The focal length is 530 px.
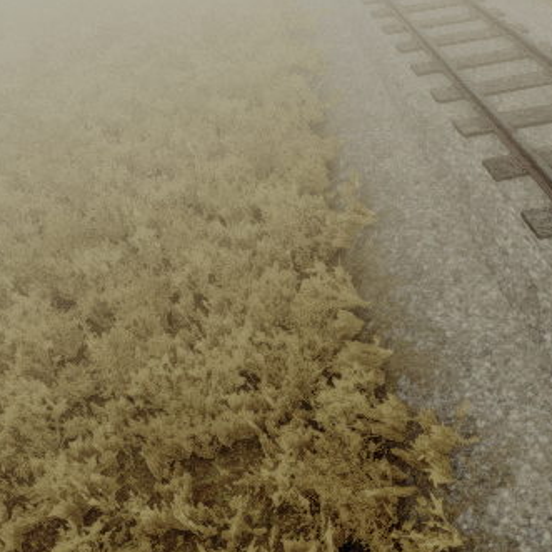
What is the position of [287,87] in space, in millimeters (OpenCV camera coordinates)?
(303, -3370, 10023)

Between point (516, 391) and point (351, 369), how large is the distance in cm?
142

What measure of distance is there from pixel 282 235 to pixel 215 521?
353 cm

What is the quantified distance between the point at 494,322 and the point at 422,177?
9.08 feet

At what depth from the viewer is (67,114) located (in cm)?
1062

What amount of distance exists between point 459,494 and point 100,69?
1258 centimetres

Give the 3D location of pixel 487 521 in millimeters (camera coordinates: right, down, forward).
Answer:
(1462, 1693, 3378)

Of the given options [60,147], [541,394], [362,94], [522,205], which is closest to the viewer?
[541,394]

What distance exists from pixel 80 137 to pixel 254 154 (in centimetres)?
376

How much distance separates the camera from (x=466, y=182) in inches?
250

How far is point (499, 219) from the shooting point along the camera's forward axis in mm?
5608

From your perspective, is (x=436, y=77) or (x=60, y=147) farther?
(x=60, y=147)

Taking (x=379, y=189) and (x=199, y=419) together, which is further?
(x=379, y=189)

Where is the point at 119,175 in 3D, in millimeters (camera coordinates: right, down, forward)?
(-2203, -1429, 8473)

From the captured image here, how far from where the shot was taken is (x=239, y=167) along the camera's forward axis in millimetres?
8233

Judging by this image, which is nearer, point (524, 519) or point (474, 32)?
point (524, 519)

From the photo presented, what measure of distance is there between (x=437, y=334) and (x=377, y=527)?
5.85ft

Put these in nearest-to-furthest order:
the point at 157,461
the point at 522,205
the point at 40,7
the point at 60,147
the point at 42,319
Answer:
the point at 157,461, the point at 522,205, the point at 42,319, the point at 60,147, the point at 40,7

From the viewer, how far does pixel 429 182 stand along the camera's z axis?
22.0ft

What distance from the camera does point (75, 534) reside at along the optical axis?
14.0 feet

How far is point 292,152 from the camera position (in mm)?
8164

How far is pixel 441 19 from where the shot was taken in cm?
1105

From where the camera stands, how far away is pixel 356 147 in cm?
786
